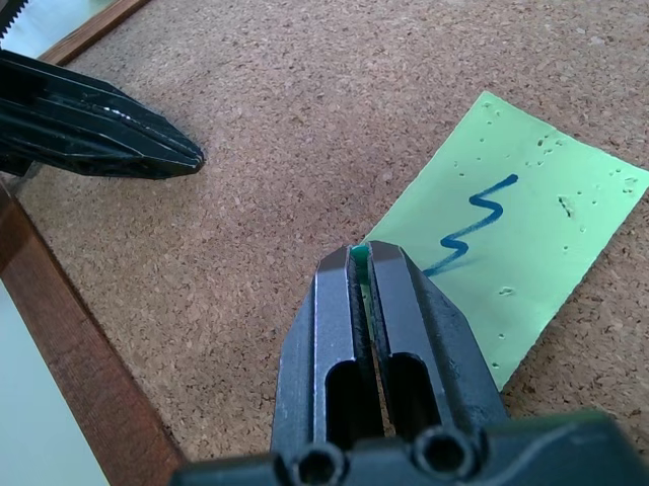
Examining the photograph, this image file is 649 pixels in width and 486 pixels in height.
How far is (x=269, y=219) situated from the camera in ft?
0.433

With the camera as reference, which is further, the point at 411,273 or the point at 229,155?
the point at 229,155

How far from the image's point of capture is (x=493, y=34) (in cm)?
14.9

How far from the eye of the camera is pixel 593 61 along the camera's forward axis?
0.134 metres

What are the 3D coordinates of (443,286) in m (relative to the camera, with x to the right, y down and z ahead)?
(0.033, 0.012, 0.110)

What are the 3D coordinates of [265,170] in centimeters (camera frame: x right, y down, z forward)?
(-2.0, -2.5, 14.2)

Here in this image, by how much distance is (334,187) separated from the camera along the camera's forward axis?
0.132m

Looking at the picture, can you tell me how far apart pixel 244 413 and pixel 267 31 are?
15.6 cm

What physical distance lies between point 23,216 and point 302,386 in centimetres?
14.9

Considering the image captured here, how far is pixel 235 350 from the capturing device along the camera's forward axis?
11.4 centimetres

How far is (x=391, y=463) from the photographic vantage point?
4.6 centimetres

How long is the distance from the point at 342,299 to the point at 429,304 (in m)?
0.016

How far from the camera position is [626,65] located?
0.131 metres

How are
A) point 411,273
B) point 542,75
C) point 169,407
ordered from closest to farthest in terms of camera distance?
point 411,273 → point 169,407 → point 542,75

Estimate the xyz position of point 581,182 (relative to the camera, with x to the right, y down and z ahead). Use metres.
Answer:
(0.075, -0.017, 0.114)

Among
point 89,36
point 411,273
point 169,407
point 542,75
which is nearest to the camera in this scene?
point 411,273

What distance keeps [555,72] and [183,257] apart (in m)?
0.140

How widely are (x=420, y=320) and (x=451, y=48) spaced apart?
0.123 meters

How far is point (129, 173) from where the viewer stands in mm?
145

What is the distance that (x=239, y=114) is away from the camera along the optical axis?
156mm

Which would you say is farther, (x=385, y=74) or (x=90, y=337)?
(x=385, y=74)
